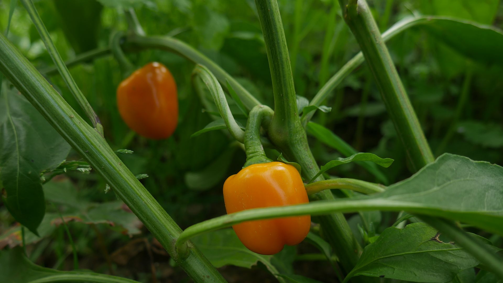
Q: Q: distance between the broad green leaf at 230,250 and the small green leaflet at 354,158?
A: 11.0 cm
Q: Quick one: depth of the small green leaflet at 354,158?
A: 19.2 cm
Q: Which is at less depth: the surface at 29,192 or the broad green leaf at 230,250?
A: The surface at 29,192
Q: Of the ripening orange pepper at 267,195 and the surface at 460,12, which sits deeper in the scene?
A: The surface at 460,12
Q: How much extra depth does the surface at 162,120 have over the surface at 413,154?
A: 7.0 cm
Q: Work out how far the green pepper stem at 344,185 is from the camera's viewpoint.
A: 18.8 cm
